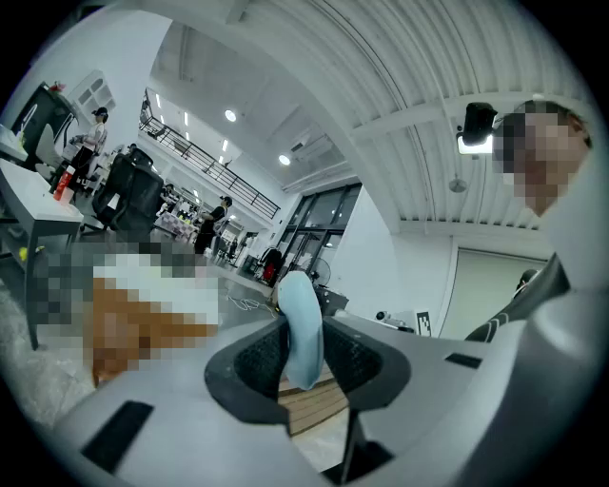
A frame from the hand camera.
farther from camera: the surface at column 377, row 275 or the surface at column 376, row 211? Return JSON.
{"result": "surface at column 376, row 211"}
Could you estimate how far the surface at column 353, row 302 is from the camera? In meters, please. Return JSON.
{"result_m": 2.6}
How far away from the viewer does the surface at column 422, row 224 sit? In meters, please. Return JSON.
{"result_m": 2.2}
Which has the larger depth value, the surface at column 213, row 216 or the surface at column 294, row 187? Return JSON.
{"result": "surface at column 294, row 187"}
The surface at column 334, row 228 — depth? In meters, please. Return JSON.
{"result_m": 4.4}
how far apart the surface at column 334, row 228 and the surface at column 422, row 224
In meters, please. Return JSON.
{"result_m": 2.5}
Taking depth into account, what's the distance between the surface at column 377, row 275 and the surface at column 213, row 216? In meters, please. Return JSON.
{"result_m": 3.4}
